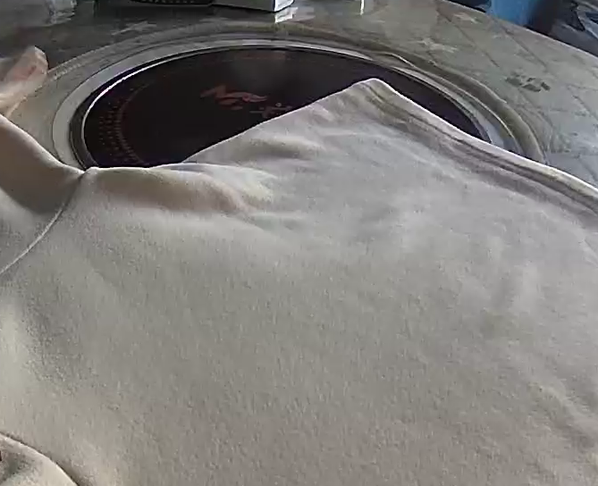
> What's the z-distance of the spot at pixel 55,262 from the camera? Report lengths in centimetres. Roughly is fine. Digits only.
24
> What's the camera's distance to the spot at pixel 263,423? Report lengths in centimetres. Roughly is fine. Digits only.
19
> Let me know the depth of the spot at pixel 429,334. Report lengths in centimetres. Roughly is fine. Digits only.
24
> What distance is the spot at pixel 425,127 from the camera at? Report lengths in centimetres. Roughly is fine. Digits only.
38
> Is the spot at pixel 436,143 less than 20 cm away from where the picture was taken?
No.
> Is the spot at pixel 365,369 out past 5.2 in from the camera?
Yes.
